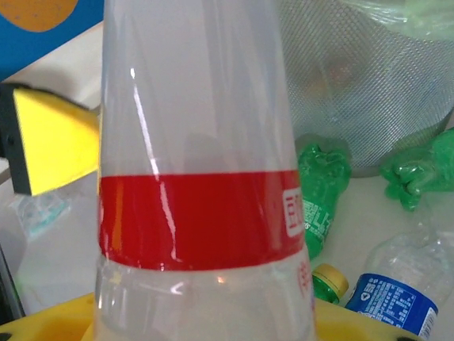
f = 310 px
Query: If a reach ended at the white-capped bottle at pixel [204, 295] instead of the green bottle at pixel [324, 170], which way must the arm go to fix it, right or left?
Result: Right
Query: Does a tool sliding straight from the white-capped bottle at pixel [204, 295] to the green bottle at pixel [324, 170] move toward the image's left edge?
Result: No
